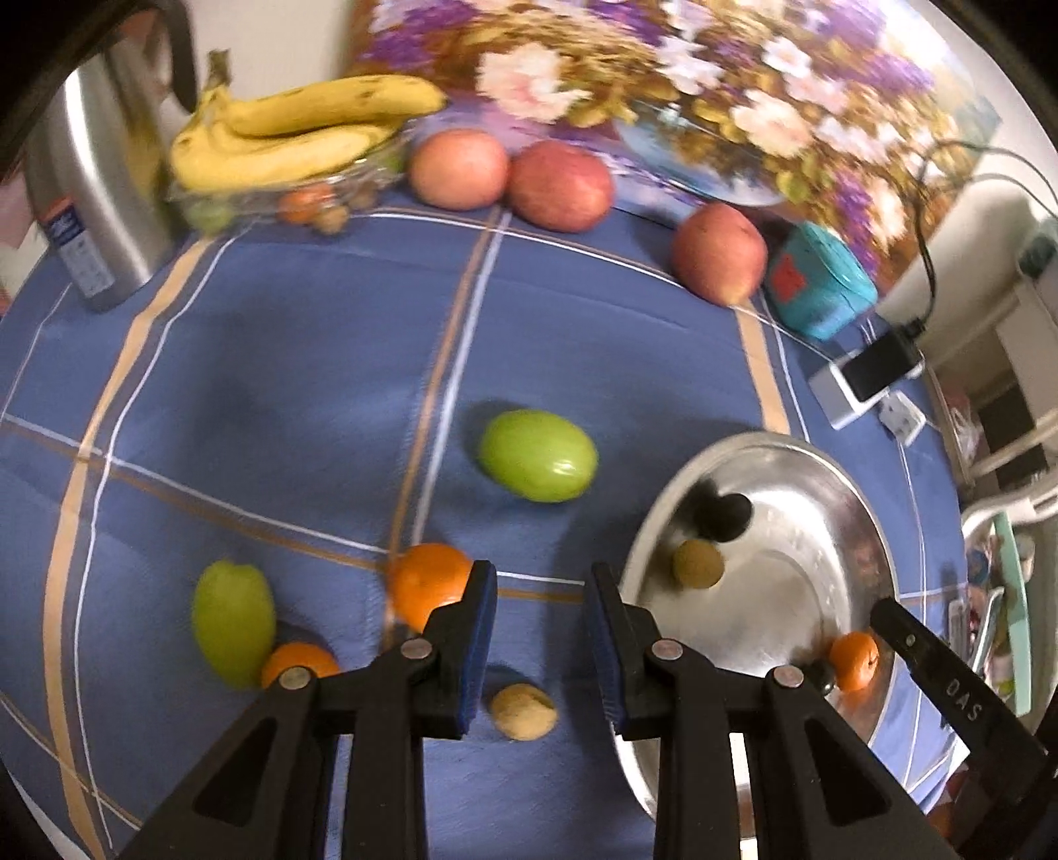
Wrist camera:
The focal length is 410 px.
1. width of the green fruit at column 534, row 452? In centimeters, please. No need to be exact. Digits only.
5
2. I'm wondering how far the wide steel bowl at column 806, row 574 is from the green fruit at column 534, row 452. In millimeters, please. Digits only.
194
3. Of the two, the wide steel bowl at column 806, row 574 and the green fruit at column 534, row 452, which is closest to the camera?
green fruit
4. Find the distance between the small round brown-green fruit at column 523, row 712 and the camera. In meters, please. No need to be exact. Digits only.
0.14
